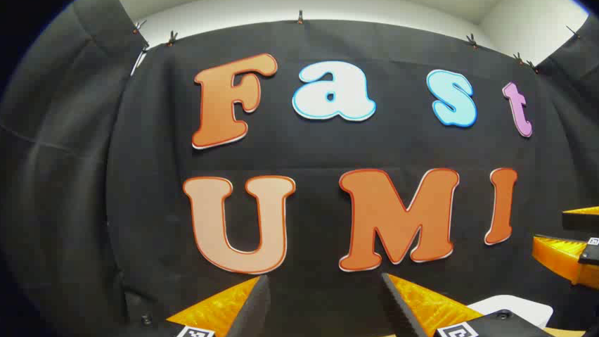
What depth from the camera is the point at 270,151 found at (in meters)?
0.584

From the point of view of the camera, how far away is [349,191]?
54.6 centimetres

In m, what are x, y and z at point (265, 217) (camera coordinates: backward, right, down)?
(-0.556, -0.088, 0.139)

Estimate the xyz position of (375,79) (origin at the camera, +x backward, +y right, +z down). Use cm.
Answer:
(-58.8, 21.6, -30.0)

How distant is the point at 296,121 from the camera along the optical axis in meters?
0.589

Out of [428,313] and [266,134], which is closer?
[428,313]

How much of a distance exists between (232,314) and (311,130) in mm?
537

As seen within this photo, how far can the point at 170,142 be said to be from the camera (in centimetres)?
61.2

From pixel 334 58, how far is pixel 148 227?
793 millimetres

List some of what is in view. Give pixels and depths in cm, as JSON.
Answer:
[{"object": "black cloth wall", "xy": [329, 155], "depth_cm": 57.0}]

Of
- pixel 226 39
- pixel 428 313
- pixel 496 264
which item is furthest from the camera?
pixel 226 39

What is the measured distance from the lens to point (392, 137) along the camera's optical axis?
56.4 cm

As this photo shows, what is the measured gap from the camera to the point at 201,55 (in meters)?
0.648

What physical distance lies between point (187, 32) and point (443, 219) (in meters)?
1.200

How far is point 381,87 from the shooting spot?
0.584 meters

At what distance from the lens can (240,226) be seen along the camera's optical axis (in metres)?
0.564

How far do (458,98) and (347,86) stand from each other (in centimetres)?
36.5
